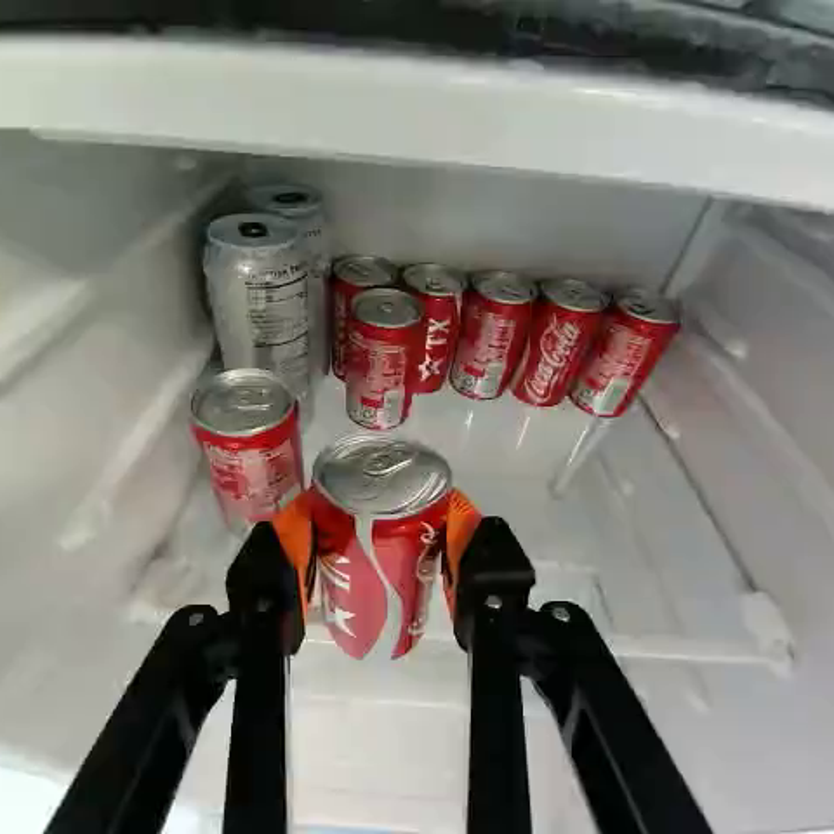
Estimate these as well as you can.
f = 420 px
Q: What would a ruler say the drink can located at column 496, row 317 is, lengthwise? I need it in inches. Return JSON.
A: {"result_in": 4.3}
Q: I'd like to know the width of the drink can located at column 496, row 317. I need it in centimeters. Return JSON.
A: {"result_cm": 5.6}
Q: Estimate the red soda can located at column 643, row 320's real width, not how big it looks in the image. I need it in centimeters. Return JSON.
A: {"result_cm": 5.2}
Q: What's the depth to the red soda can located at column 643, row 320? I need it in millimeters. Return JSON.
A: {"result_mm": 321}
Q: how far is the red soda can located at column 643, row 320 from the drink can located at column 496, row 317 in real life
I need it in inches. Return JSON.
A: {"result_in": 4.4}
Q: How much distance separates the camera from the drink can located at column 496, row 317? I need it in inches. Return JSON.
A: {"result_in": 13.1}
